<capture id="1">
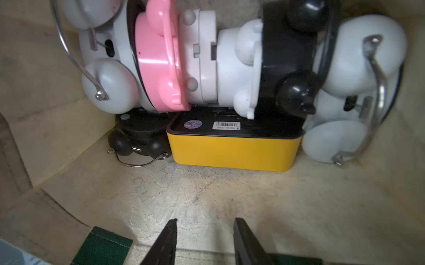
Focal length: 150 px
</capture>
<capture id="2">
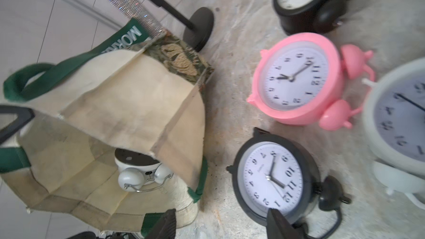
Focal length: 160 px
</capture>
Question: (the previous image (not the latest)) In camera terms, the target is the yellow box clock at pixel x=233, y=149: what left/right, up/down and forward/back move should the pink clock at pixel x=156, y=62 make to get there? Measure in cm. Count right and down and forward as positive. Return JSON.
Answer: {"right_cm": 6.2, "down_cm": 6.3, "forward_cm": 2.9}

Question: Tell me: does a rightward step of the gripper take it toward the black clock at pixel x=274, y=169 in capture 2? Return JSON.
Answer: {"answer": true}

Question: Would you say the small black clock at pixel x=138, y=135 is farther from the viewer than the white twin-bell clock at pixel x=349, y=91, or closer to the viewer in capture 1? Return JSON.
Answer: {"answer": "farther"}

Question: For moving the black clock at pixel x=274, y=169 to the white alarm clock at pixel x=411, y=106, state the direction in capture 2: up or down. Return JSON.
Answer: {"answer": "up"}

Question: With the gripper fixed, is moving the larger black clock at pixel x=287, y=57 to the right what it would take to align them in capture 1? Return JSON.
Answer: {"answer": false}

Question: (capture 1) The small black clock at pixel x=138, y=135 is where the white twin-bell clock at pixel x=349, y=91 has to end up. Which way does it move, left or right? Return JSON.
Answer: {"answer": "left"}

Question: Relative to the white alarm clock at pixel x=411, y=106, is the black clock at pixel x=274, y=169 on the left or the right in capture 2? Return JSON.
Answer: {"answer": "left"}

